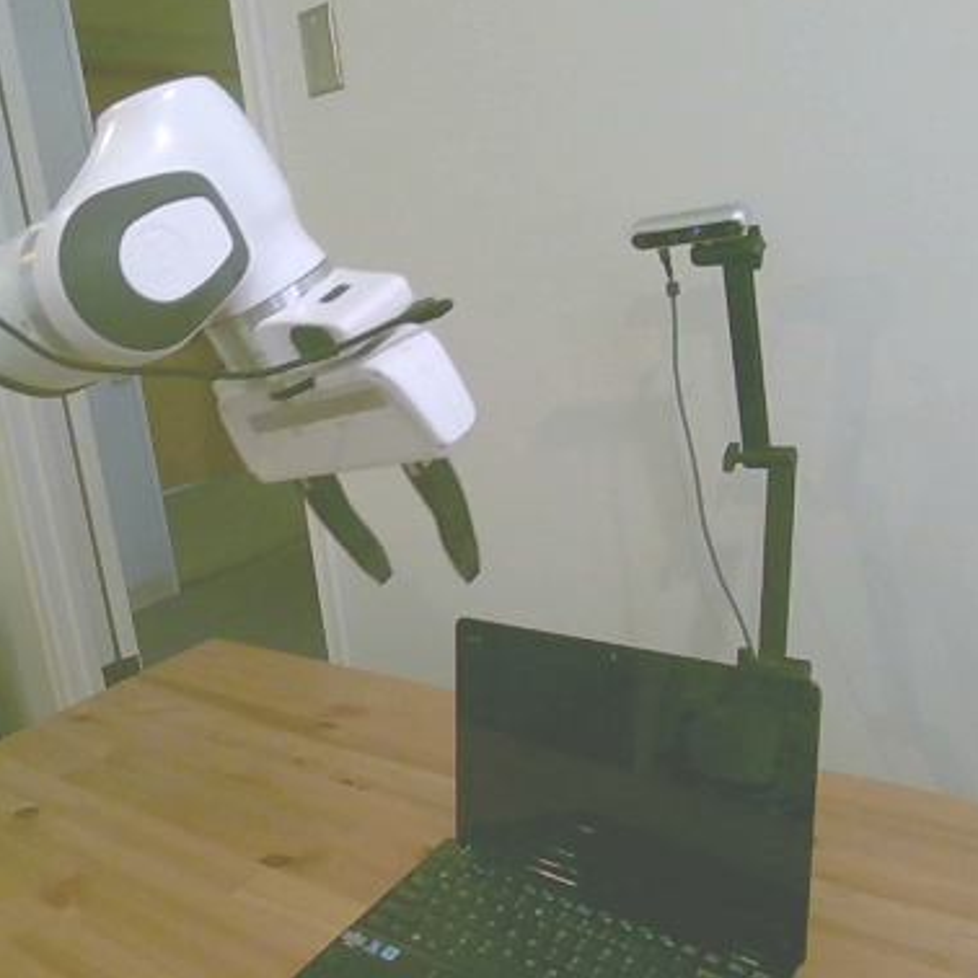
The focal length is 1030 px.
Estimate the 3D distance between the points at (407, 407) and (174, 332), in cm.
14.0
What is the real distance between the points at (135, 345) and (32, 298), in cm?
6.3
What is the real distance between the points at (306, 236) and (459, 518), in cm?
19.9
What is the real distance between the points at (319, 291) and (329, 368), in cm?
4.7
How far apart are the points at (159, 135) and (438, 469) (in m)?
0.250
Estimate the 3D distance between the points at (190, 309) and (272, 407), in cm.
15.0
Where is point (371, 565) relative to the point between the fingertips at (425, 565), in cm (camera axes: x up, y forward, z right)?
-0.1, 2.2, -3.8
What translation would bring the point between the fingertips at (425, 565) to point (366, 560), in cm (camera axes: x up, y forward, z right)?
0.3, 2.2, -4.1
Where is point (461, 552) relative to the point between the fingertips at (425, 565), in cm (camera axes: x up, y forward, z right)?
1.0, -4.7, 2.1
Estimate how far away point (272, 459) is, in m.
0.714
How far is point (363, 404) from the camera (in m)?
0.619
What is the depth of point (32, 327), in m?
0.561
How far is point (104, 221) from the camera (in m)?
0.514
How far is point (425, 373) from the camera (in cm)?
58.5
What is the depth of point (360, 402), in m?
0.623
